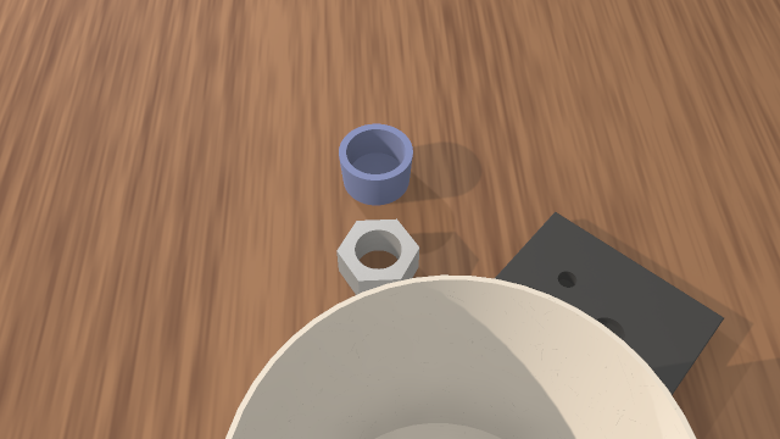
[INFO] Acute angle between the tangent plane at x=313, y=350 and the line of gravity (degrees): 4
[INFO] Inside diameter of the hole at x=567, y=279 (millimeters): 8
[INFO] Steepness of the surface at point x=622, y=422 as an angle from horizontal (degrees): 84
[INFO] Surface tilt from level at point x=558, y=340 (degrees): 85
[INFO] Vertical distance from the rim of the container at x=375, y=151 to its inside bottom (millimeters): 17
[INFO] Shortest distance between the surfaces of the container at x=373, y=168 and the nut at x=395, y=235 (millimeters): 20
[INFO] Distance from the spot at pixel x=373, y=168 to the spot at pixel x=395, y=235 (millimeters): 52
